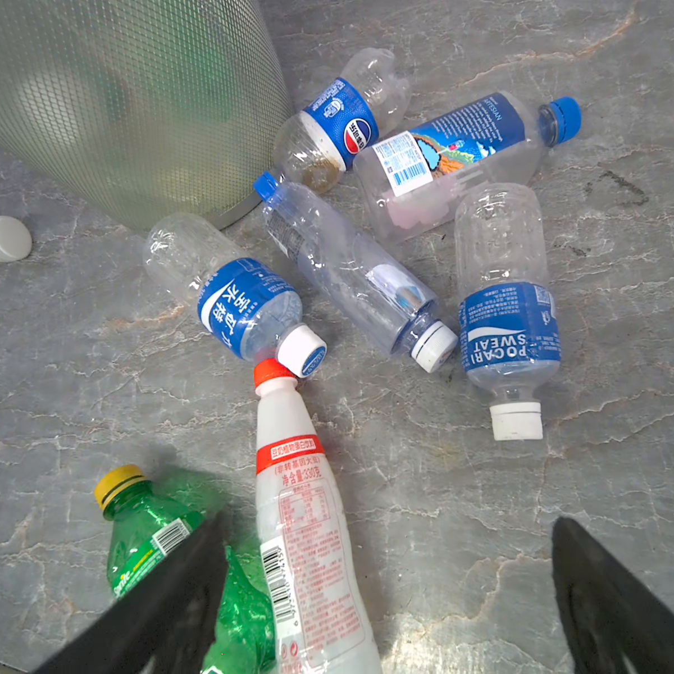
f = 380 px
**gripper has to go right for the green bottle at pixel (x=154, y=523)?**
No

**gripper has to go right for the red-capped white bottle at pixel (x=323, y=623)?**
No

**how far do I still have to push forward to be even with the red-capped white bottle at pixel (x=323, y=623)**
53 millimeters

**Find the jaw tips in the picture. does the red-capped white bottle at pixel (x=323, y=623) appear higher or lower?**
Lower

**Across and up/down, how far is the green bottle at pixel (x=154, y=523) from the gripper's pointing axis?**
Left: 146 millimeters, down: 127 millimeters

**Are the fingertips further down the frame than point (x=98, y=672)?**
No

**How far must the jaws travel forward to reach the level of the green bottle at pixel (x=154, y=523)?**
102 millimeters

